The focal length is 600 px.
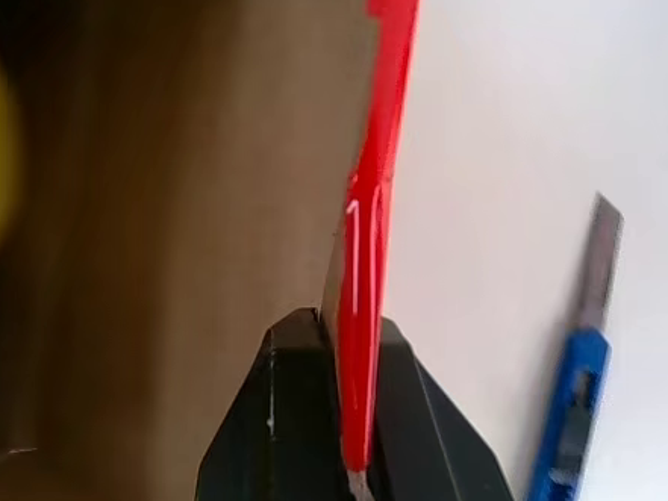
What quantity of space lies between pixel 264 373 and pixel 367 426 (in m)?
0.015

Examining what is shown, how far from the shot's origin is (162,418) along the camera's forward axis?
0.464 feet

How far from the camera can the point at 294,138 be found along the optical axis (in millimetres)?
145

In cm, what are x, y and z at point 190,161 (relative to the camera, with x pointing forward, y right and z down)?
(14.8, -3.6, -2.2)

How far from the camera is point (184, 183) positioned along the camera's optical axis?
0.482 ft

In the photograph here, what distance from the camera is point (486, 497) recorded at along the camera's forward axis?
2.41 inches

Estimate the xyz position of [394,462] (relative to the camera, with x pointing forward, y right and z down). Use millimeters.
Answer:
(61, 6, 22)

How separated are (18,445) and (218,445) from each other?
0.104m

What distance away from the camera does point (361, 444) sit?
62mm

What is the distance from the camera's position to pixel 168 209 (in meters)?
0.147

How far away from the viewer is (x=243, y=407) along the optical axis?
6.7 cm

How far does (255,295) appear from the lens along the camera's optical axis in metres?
0.139

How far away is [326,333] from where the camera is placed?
0.075 metres

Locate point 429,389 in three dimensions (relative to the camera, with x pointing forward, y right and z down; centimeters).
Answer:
(7.0, 1.1, 1.6)
